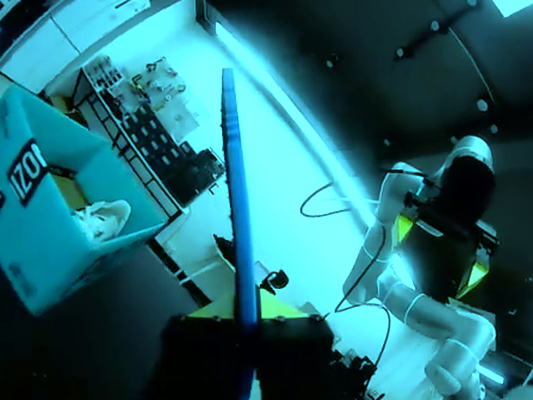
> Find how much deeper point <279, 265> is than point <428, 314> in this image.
2.70m
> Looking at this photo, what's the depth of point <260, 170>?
3.15m
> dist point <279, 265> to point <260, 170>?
1.25m
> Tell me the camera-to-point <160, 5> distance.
2.36m
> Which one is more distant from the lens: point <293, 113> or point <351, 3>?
point <293, 113>
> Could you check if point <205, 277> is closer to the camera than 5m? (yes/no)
yes
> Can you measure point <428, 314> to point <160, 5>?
3.84m
